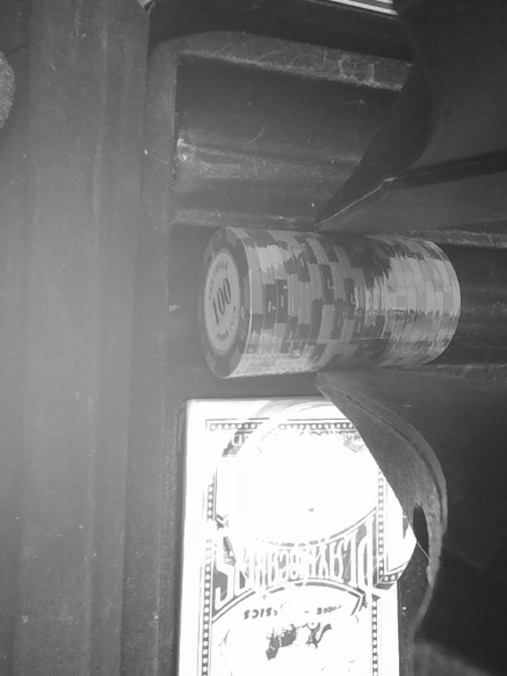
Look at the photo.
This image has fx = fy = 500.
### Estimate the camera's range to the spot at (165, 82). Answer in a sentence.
The distance from the camera to the spot at (165, 82) is 126mm.

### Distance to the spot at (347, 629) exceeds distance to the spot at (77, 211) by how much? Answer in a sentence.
The distance from the camera to the spot at (347, 629) minus the distance to the spot at (77, 211) comes out to 50mm.

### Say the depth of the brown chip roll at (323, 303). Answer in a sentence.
In camera coordinates, the brown chip roll at (323, 303) has a depth of 122mm.

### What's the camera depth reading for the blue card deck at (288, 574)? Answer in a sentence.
In this image, the depth of the blue card deck at (288, 574) is roughly 146mm.

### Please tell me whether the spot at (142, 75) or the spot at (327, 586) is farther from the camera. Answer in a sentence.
Of the spot at (142, 75) and the spot at (327, 586), the one sitting further away is the spot at (327, 586).

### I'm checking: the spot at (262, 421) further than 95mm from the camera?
Yes

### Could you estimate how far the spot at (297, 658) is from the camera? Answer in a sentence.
From where the picture was taken, the spot at (297, 658) is about 147mm away.

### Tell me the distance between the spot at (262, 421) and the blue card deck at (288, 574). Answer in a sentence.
As the crow flies, the spot at (262, 421) to the blue card deck at (288, 574) is 43mm.

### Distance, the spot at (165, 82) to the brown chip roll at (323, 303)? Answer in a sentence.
The spot at (165, 82) and the brown chip roll at (323, 303) sit about 71mm from each other.

